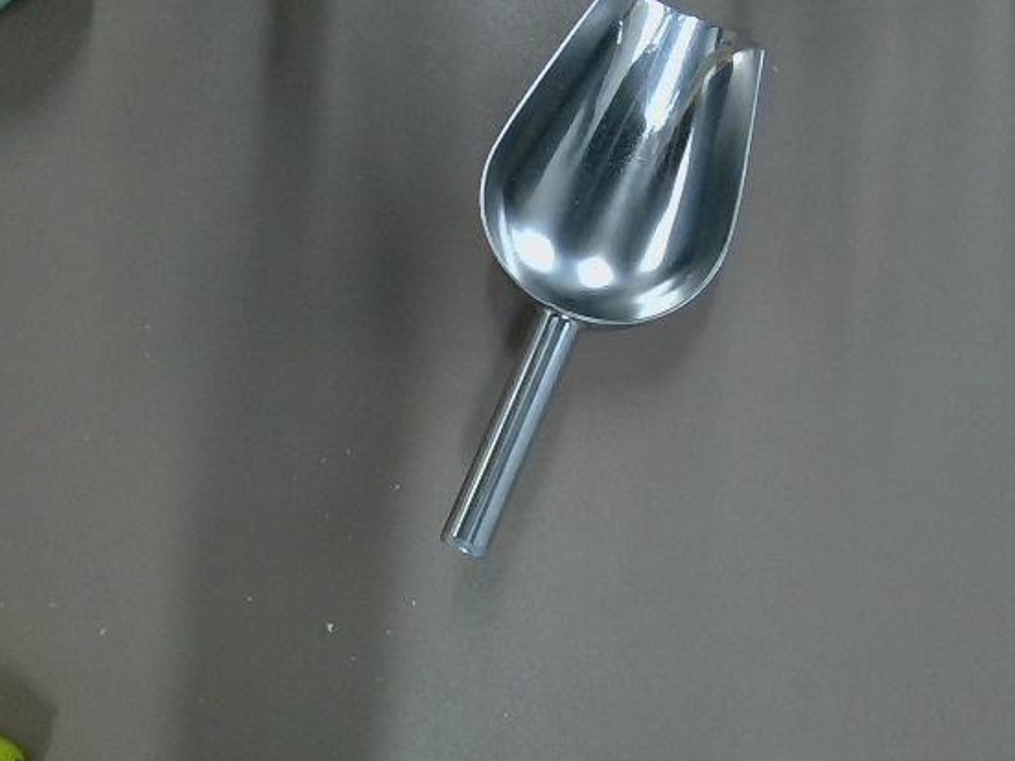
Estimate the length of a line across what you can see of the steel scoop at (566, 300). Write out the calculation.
Actual size ≈ 23.1 cm
Edge pixels: (460, 549), (688, 16)
Size in the image = sqrt((688 - 460)^2 + (549 - 16)^2) = 580 px
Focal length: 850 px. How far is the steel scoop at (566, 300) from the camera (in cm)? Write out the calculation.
Depth = focal length * actual size / size in the image = 850 * 23.1 / 580 = 33.9 cm
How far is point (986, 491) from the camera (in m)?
0.362
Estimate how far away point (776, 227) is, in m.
0.363
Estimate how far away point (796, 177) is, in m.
0.363
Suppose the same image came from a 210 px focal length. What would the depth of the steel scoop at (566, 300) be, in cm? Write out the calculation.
Depth = focal length * actual size / size in the image = 210 * 23.1 / 580 = 8.4 cm
